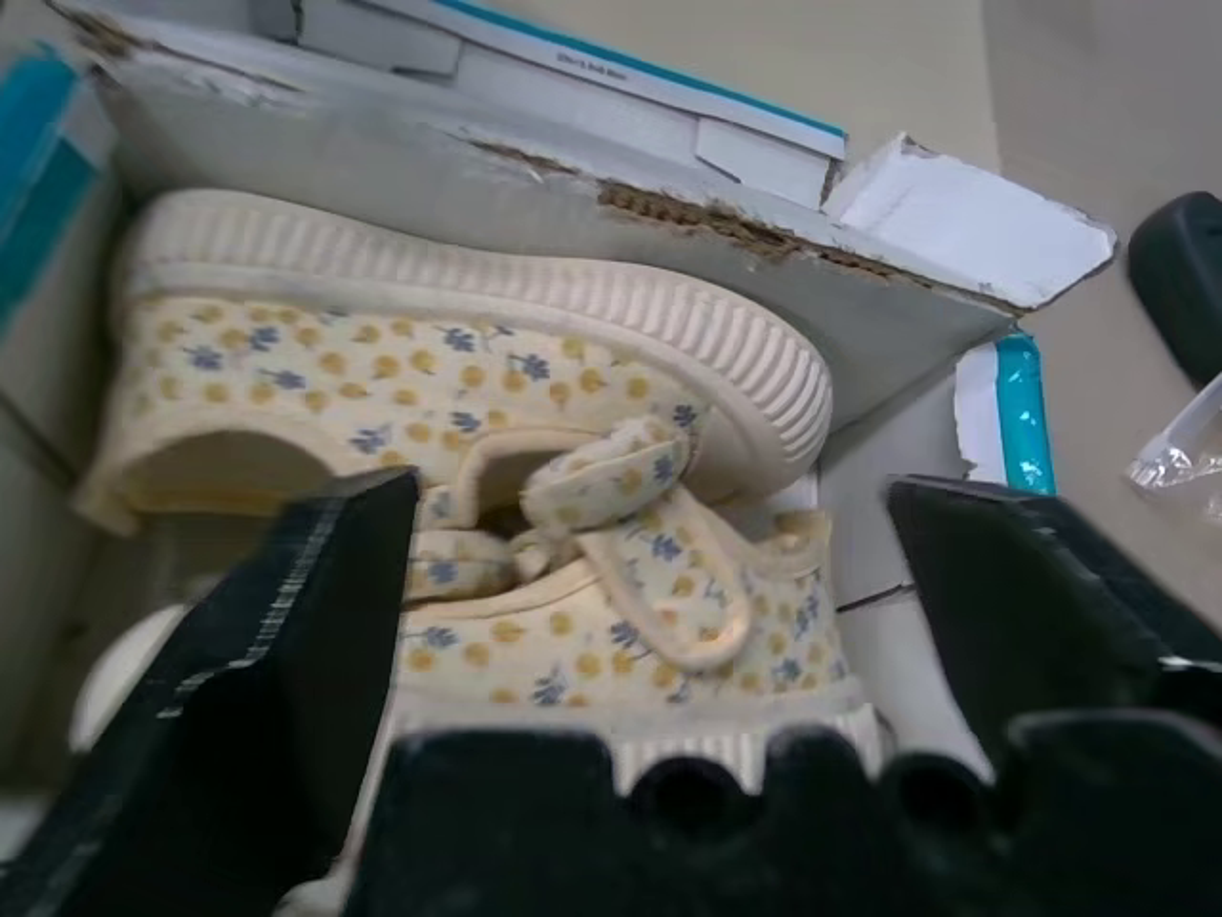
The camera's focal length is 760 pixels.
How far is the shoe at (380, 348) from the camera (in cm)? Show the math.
Physical span ~ 14.1 cm
Edges: (123, 363), (792, 326)
Span in pixels = sqrt((792 - 123)**2 + (363 - 326)**2) = 670 px
Distance = focal length * physical span / span in pixels = 760 * 14.1 / 670 = 16.0 cm
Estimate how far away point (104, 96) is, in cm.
13.6
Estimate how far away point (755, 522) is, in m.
0.201
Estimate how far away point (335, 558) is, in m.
0.070
